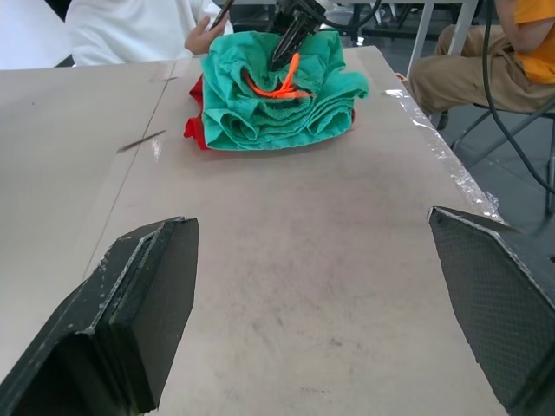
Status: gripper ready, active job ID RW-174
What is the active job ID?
RW-174
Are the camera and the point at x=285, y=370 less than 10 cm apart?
No
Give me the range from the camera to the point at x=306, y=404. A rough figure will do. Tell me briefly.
21 cm.
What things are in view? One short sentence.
A table with green and red folded cloth, an orange item on the cloth, black gripper jaws, a black device, cables and two partly visible people.
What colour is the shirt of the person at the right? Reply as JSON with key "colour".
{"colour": "orange"}
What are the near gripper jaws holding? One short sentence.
The near gripper jaws are open and holding nothing.
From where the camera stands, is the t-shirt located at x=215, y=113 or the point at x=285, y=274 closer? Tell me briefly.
The point at x=285, y=274, it seems.
